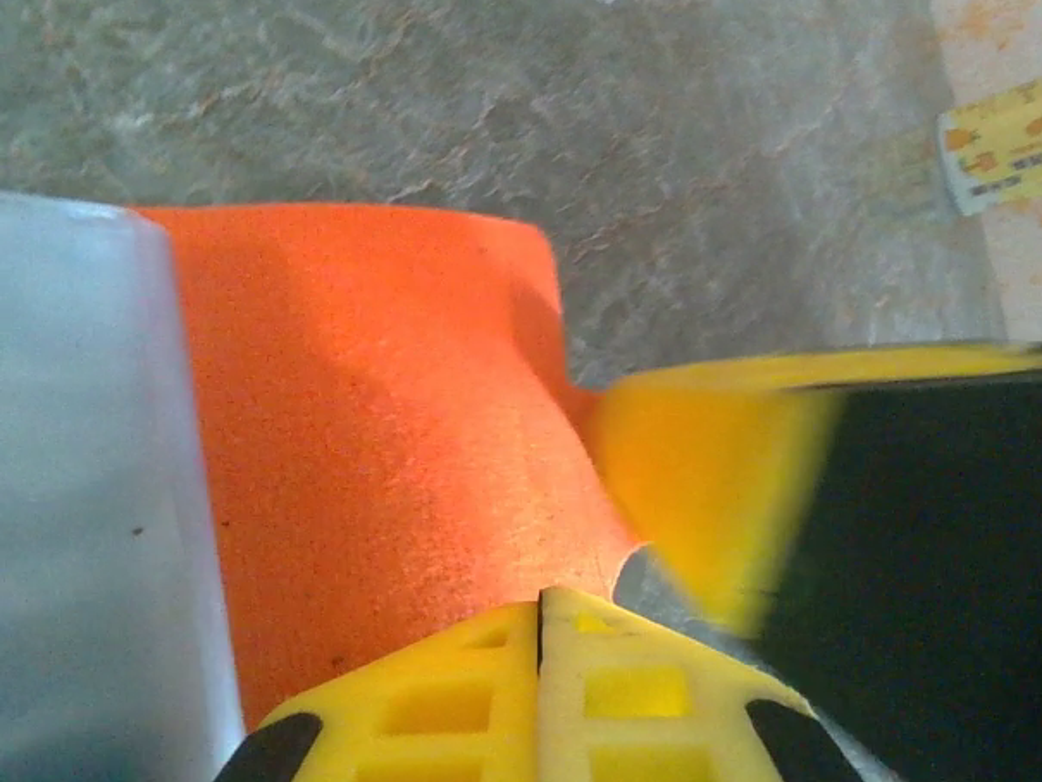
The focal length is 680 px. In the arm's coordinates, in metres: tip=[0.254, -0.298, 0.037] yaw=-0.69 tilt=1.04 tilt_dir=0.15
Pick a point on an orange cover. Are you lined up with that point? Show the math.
Orange cover: pixel (403, 479)
Going straight down, the gripper lands at: (462, 620)
Gap right in the image ≈ -0.011 m
Gap up in the image ≈ 0.021 m
Image right, in the arm's axes = (cos(yaw), sin(yaw)) = (cos(-0.69), sin(-0.69)) = (0.771, -0.637)
Image up, in the arm's axes = (-sin(yaw), cos(yaw)) = (0.637, 0.771)
Move = gap right * image right + gap up * image up = -0.011 * (0.771, -0.637) + 0.021 * (0.637, 0.771) = (0.005, 0.023) m
Goal = tip + move = (0.254, -0.298) + (0.005, 0.023) = (0.259, -0.275) m
Length of the move = sqrt(0.005^2 + 0.023^2) = 0.024 m
Lined up (within 0.02 m)? 0.024 >= 0.02, so no
